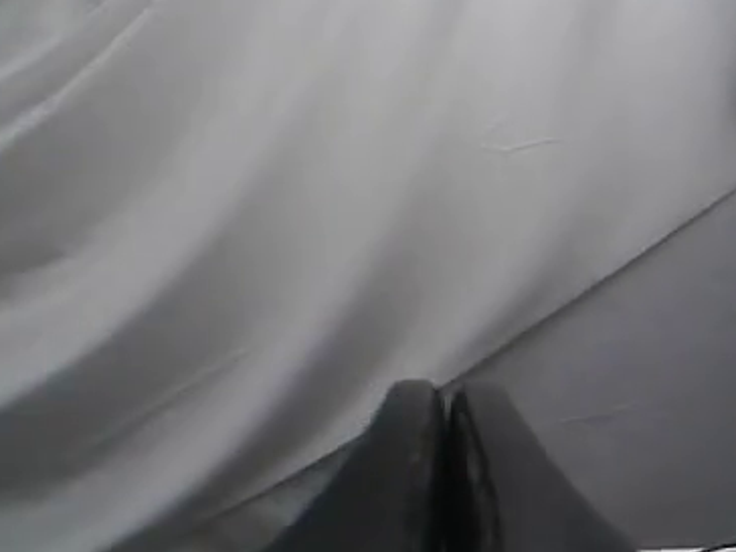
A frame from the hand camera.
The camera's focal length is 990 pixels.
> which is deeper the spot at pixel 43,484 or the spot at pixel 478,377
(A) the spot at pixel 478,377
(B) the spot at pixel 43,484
B
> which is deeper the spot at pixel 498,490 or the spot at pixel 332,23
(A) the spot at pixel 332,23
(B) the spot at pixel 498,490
A
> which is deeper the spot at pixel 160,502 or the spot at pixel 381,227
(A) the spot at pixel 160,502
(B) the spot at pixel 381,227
A
